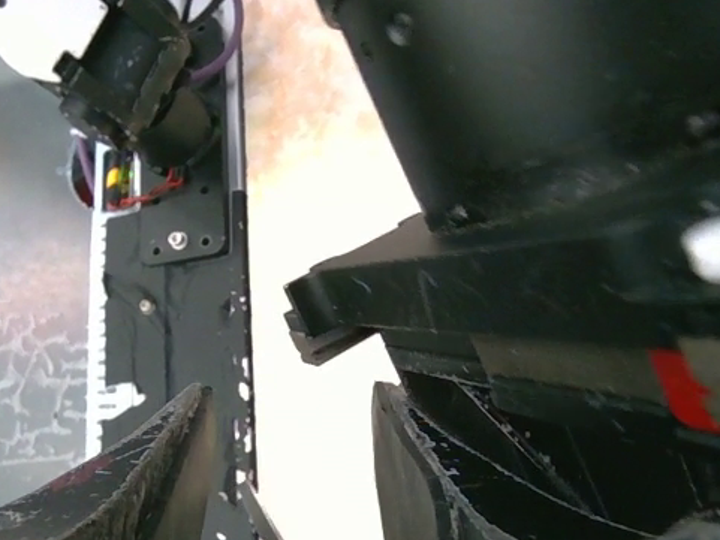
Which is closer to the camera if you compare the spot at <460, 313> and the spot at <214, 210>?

Looks like the spot at <460, 313>.

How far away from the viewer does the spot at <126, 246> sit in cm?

The camera is 48.3 cm from the spot at <126, 246>.

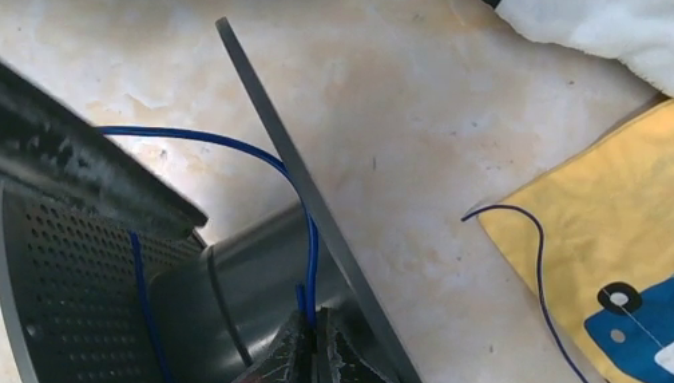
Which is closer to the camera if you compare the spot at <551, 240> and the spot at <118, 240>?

Looks like the spot at <118, 240>.

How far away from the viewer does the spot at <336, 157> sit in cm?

The camera is 31.3 cm from the spot at <336, 157>.

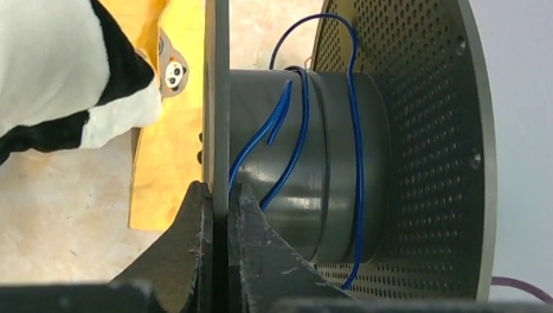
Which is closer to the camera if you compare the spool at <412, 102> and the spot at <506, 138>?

Looks like the spool at <412, 102>.

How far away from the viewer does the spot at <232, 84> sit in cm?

The camera is 17.9 cm from the spot at <232, 84>.

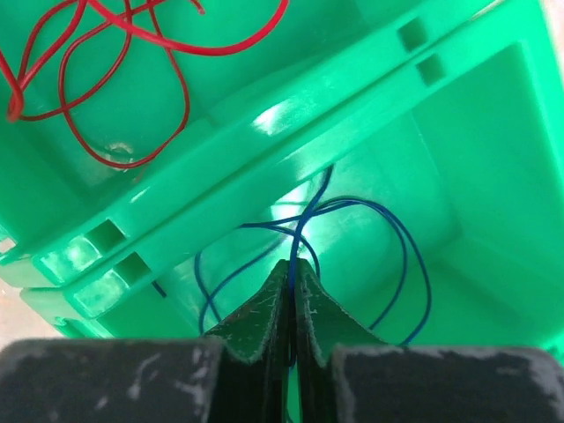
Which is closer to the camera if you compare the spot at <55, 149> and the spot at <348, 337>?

Looks like the spot at <348, 337>.

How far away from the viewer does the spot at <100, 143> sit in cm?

The camera is 15.7 cm from the spot at <100, 143>.

